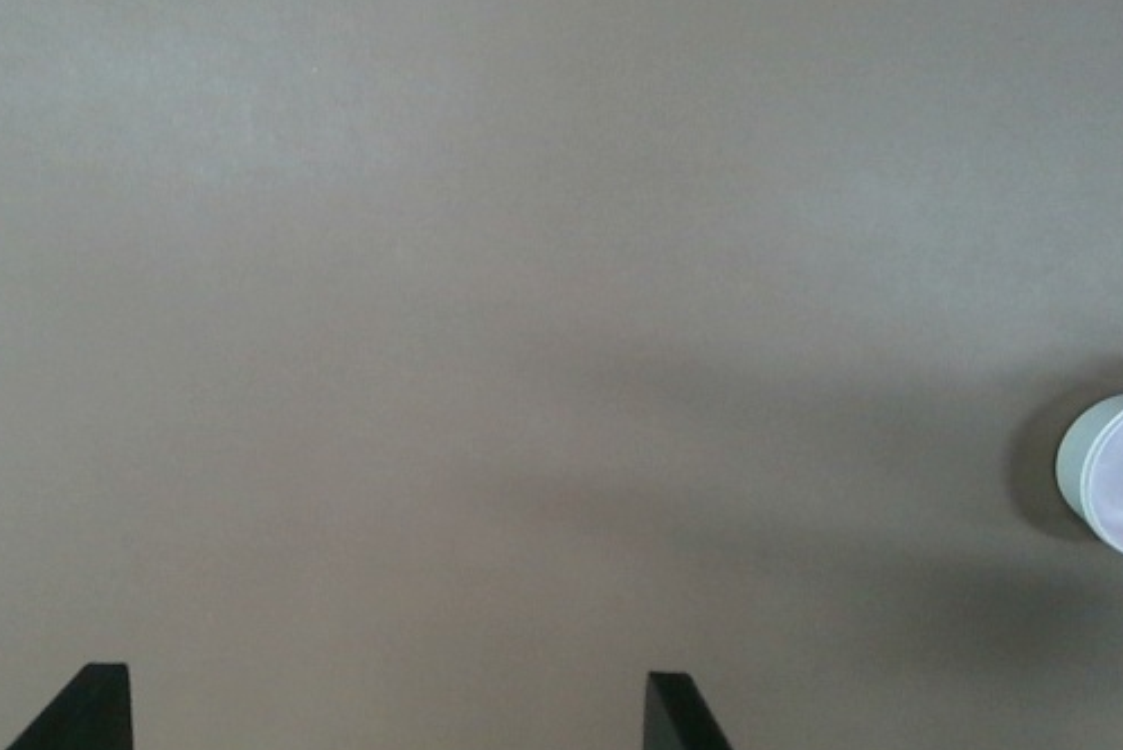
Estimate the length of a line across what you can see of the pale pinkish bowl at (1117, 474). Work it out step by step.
Physical span ≈ 9.9 cm
Edges: (1104, 399), (1104, 543)
Apparent span = 543 - 399 = 144 px
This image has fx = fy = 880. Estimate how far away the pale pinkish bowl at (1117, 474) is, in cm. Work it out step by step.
Depth = focal length · physical span / apparent span = 880 · 9.9 / 144 = 60.5 cm
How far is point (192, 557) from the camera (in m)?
0.655
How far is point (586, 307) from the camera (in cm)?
61.3
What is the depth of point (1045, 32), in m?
0.569
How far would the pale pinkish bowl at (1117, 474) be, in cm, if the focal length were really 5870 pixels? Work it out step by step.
Depth = focal length · physical span / apparent span = 5870 · 9.9 / 144 = 403.6 cm
